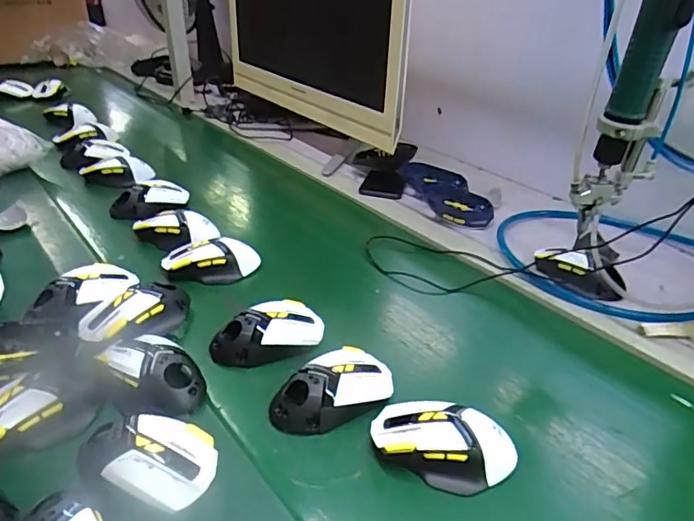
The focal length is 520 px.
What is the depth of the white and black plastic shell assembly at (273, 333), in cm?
55.4
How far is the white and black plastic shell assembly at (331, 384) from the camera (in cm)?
49.2
